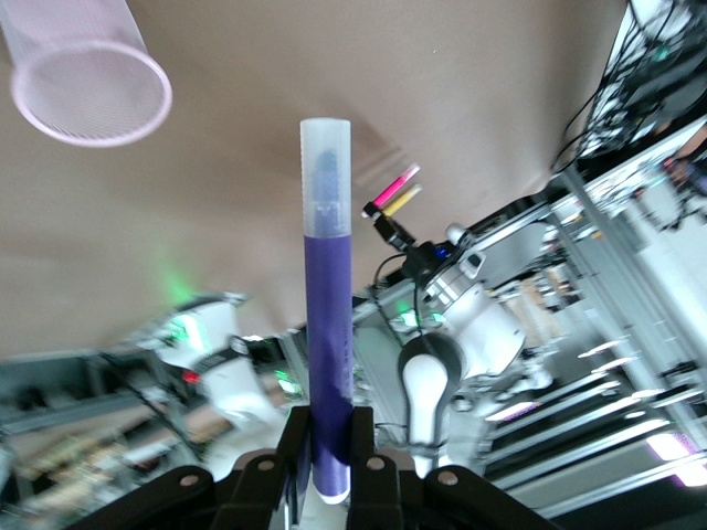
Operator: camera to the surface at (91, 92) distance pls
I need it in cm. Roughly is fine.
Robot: The camera is 31 cm from the surface at (91, 92).
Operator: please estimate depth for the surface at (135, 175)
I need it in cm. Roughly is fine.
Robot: It's roughly 51 cm from the lens.
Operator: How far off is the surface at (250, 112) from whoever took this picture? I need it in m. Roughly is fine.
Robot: It's roughly 0.50 m from the lens.
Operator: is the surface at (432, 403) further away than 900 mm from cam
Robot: Nope
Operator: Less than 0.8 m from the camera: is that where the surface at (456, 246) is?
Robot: Yep
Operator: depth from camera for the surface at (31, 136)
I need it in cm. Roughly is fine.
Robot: Approximately 40 cm.
